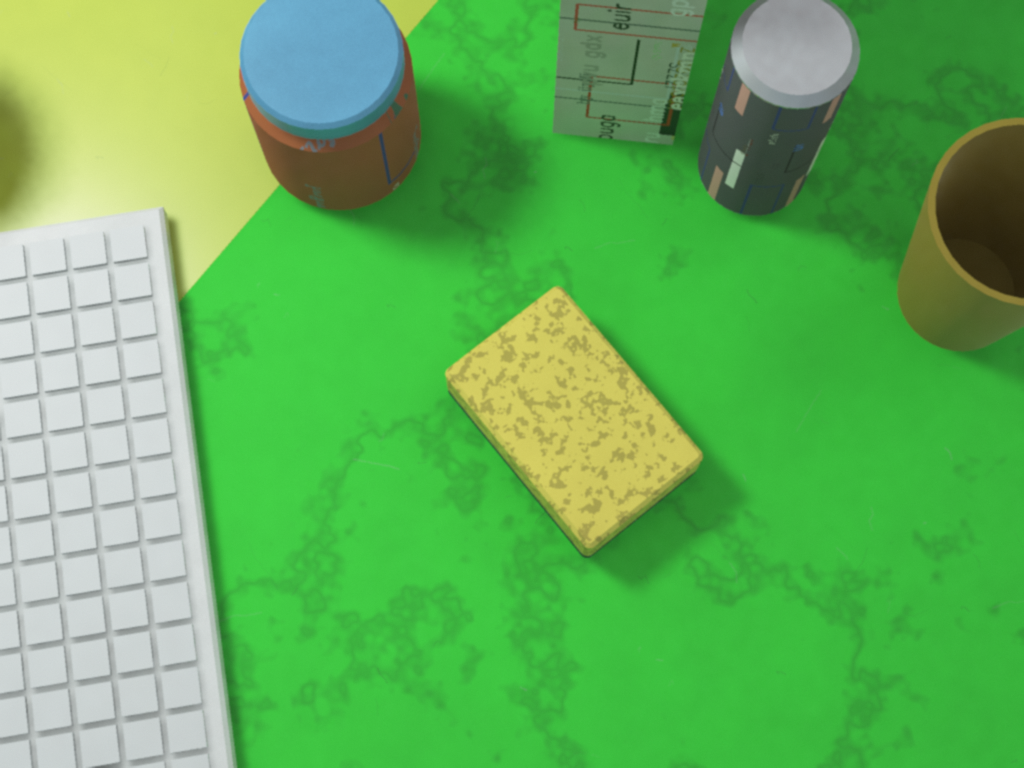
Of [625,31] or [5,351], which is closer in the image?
[625,31]

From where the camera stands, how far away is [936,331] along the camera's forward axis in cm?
76.5

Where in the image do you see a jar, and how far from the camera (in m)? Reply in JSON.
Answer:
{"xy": [331, 99], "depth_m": 0.713}

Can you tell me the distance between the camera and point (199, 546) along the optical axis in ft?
2.457

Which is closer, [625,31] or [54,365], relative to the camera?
[625,31]

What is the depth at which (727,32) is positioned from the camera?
0.829 m

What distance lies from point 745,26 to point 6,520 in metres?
0.390

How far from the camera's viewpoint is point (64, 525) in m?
0.748

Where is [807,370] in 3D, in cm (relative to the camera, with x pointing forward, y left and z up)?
(78.5, -13.9, 0.6)

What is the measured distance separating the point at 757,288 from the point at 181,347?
27.4cm

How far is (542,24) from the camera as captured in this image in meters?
0.830

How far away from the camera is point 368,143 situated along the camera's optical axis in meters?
0.732

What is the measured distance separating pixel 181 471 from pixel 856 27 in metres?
0.395

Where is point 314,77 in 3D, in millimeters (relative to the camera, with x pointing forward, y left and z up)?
(716, 85, 132)

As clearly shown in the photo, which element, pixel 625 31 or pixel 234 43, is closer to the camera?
pixel 625 31

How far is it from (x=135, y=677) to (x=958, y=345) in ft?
1.322

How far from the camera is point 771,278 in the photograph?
79.6cm

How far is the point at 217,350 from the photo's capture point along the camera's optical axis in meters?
0.787

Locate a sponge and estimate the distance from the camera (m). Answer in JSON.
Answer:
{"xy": [572, 421], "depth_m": 0.745}
